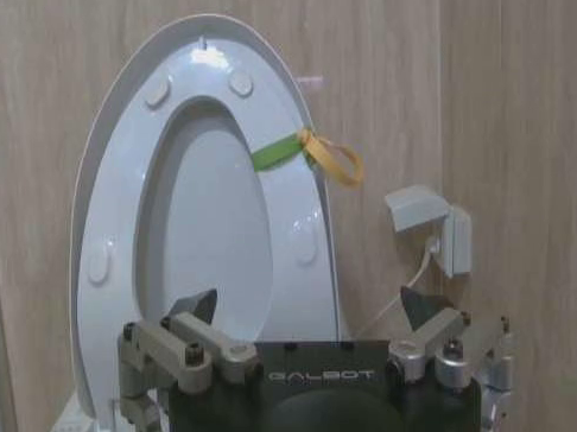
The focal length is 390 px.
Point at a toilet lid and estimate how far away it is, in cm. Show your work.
Position in the image: (177, 218)
Endpoints: (72, 229), (326, 204)
Size in pixels = √((326 − 72)² + (229 − 204)²) = 255 px
True size ≈ 37.1 cm
Depth = focal length × true size / size in pixels = 390 × 37.1 / 255 = 56.7 cm
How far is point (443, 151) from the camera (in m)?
0.891
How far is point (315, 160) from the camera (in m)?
0.557
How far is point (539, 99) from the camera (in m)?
0.547
